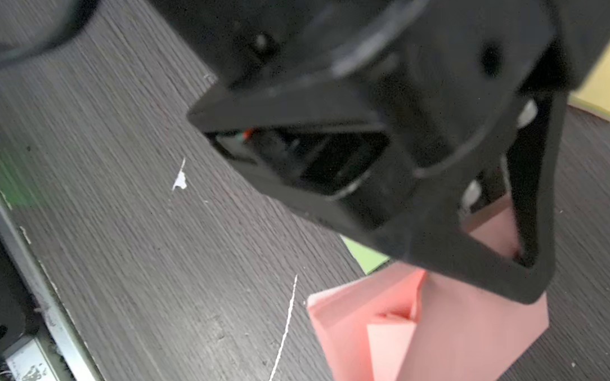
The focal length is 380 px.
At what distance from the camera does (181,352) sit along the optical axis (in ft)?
0.773

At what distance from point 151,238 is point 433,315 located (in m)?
0.210

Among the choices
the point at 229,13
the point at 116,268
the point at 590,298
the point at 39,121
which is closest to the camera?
the point at 229,13

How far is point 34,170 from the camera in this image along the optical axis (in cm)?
29.0

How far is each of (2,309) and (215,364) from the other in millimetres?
130

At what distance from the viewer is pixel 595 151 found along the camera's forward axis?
21.1cm

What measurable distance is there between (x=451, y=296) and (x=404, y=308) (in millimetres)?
17

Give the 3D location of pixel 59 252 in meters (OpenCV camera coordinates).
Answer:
(-0.152, 0.039, 0.270)

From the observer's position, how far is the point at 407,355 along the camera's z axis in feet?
0.291

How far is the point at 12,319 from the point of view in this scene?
0.252 m

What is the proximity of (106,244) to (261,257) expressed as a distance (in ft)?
0.329

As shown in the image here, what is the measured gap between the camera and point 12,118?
304 millimetres

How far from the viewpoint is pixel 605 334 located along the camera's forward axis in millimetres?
183

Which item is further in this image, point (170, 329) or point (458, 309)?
point (170, 329)

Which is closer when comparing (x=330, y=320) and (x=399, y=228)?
(x=399, y=228)

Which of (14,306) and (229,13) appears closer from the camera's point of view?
(229,13)

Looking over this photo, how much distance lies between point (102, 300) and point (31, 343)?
0.152 ft

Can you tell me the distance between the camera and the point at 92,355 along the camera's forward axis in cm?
24.7

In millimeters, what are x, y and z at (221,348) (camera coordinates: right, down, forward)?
(-49, 89, 231)

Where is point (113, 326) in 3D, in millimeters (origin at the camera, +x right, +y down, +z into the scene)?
(-114, 79, 249)

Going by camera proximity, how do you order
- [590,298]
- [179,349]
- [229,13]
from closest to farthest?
1. [229,13]
2. [590,298]
3. [179,349]

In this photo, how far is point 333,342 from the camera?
0.288 ft

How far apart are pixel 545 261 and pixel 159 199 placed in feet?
0.757
